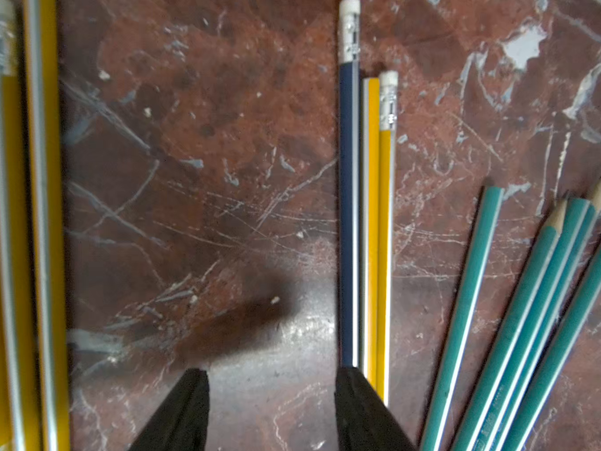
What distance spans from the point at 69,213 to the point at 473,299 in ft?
0.52

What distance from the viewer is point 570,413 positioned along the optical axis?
18.4cm

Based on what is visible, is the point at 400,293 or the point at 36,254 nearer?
the point at 36,254

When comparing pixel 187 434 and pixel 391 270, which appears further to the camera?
pixel 391 270

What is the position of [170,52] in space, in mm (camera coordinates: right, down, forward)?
(-42, -52, 90)

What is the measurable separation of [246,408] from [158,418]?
0.06 m

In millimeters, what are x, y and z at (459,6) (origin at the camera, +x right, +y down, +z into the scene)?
(60, -79, 119)

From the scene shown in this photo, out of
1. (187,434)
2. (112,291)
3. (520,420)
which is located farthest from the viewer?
(520,420)

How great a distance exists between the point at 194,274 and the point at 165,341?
26 millimetres

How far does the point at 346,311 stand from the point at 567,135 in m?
0.13

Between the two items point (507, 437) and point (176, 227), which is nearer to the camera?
point (176, 227)

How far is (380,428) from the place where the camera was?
7.1 cm

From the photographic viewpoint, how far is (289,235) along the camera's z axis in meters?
0.11

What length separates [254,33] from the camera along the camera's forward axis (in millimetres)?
97

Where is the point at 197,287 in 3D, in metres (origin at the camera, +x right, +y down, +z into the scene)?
(-0.038, 0.021, 0.106)

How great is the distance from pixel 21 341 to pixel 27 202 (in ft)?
0.14

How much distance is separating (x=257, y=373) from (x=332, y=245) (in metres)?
0.06

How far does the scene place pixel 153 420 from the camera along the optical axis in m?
0.07

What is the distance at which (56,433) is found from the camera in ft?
0.31

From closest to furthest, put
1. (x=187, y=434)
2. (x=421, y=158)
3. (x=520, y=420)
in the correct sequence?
1. (x=187, y=434)
2. (x=421, y=158)
3. (x=520, y=420)

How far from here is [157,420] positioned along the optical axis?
0.228ft

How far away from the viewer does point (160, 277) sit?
10.1 centimetres

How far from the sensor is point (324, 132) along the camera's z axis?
110 millimetres
